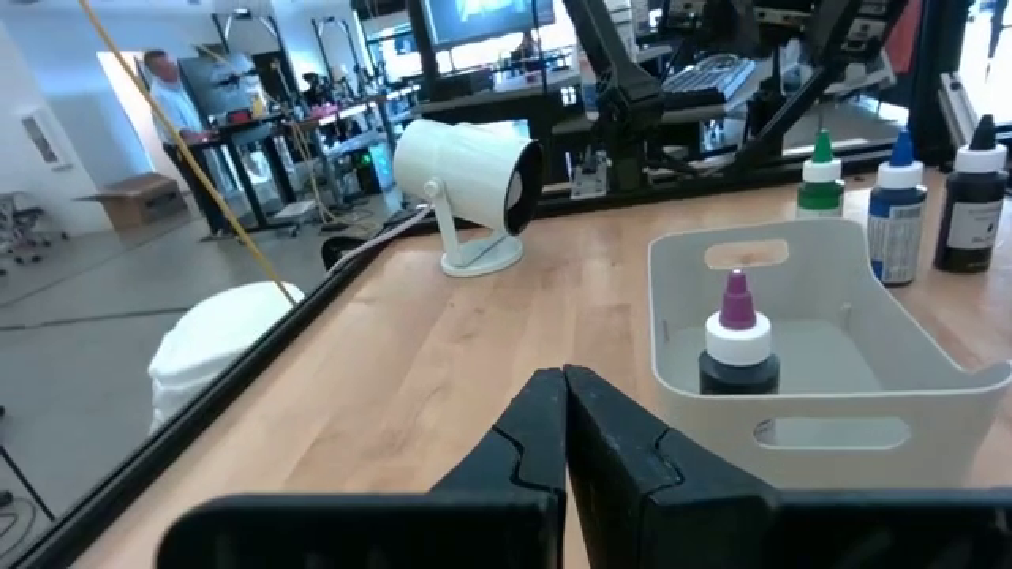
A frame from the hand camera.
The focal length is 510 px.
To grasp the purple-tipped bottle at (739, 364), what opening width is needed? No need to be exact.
about 3cm
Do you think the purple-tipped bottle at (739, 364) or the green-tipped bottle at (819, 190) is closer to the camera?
the purple-tipped bottle
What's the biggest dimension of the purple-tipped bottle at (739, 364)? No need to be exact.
about 6cm
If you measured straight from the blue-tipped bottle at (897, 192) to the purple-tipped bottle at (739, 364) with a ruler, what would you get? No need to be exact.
about 27cm
